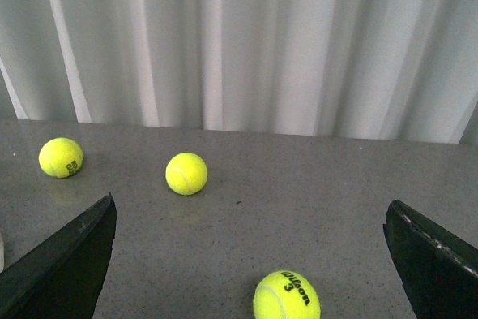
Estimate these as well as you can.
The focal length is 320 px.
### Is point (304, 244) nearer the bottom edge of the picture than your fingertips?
Yes.

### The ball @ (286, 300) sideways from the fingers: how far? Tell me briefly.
Probably 55 mm to the right.

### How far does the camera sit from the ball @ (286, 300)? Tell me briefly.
The depth is 300 mm.

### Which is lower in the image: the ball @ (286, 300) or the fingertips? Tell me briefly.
In the image, the ball @ (286, 300) appears lower than the fingertips.

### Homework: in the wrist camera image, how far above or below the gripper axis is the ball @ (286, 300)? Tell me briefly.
Looks like 215 mm down.

